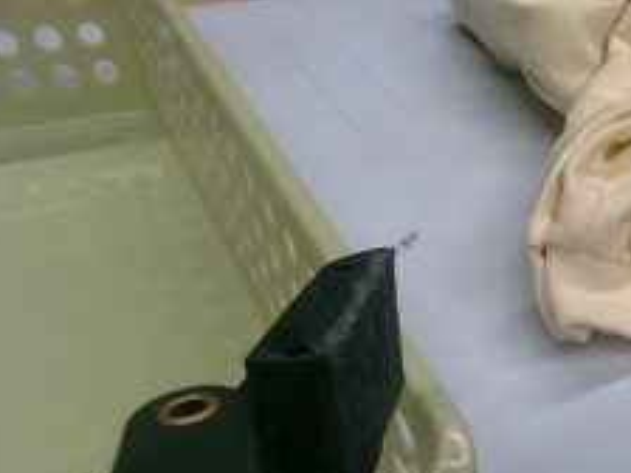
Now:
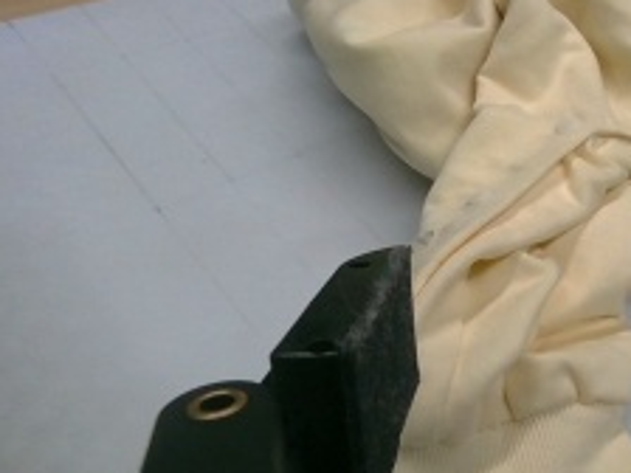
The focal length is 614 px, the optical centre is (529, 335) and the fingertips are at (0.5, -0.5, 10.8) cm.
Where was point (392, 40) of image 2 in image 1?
[550, 2]
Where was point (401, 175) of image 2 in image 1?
[538, 120]
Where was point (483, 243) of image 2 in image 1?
[621, 125]
